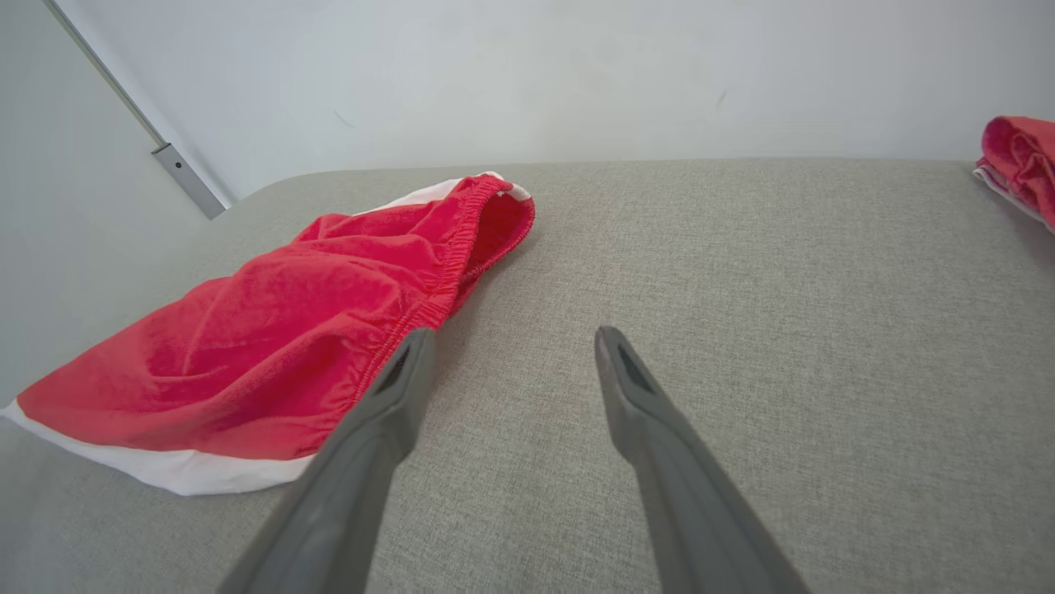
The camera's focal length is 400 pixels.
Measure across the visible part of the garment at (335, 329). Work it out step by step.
Physical size ≈ 27.5 cm
Edge pixels: (107, 464), (533, 213)
Size in pixels = sqrt((533 - 107)^2 + (464 - 213)^2) = 494 px
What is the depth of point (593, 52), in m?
0.43
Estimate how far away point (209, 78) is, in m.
0.68
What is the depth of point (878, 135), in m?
0.38
